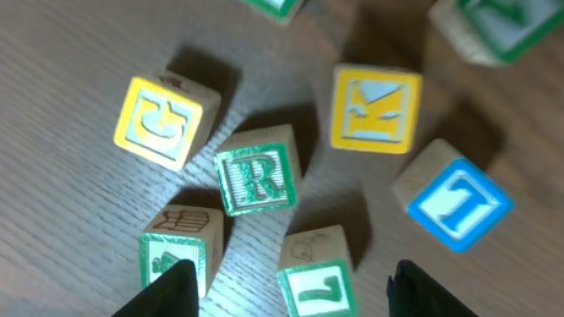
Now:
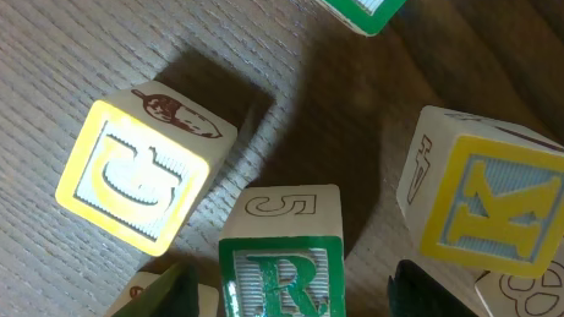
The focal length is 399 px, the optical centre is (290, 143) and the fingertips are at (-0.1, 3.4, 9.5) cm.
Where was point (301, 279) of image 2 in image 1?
[266, 173]
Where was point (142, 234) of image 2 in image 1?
[167, 157]
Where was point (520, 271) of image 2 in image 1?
[394, 148]
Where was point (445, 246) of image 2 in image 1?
[346, 138]
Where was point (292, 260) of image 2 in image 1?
[259, 162]
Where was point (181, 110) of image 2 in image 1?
[184, 84]
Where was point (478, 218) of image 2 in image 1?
[363, 118]
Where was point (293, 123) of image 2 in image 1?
[255, 86]
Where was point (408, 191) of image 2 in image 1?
[330, 118]
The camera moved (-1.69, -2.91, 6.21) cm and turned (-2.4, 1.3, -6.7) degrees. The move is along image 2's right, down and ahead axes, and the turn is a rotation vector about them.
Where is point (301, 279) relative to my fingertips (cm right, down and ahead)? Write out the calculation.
In image 1: (266, 173)
Lens distortion: small
With the camera's turn undone = (266, 173) rotated by (2.4, -1.3, 6.7) degrees = (255, 153)
Disparity in y = 153 - 279 = -126 px
Pixels from centre = 153 - 143 = 10 px
Depth = (focal length * move down - pixels from centre * move ahead) / disparity = (399 * (-2.91) - 10 * 6.21) / (-126) = (-1161.09 - 62.1) / (-126) = -1223.19 / (-126) = 9.7 cm
Right of the camera = (x - centre x) * depth / focal length = (301 - 290) * 9.7 / 399 = 0.3 cm
Down from the camera = (y - centre y) * depth / focal length = (279 - 143) * 9.7 / 399 = 3.3 cm
From the fingertips = (right, down, depth) - fingertips = (0.3, 3.3, 9.7) - (-0.1, 3.4, 9.5) = (0.4, -0.1, 0.2) cm
Would closing now pinch that exact spot? yes
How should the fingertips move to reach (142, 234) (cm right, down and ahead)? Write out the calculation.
In image 1: (167, 157)
Lens distortion: small
With the camera's turn undone = (167, 157) rotated by (2.4, -1.3, 6.7) degrees = (157, 125)
Disparity in y = 125 - 234 = -109 px
Pixels from centre = 125 - 143 = -18 px
Depth = (focal length * move down - pixels from centre * move ahead) / disparity = (399 * (-2.91) - (-18) * 6.21) / (-109) = (-1161.09 - (-111.78)) / (-109) = -1049.31 / (-109) = 9.6 cm
Right of the camera = (x - centre x) * depth / focal length = (142 - 290) * 9.6 / 399 = -3.6 cm
Down from the camera = (y - centre y) * depth / focal length = (234 - 143) * 9.6 / 399 = 2.2 cm
From the fingertips = (right, down, depth) - fingertips = (-3.6, 2.2, 9.6) - (-0.1, 3.4, 9.5) = (-3.5, -1.2, 0.1) cm
Would closing now pinch that exact spot? maybe
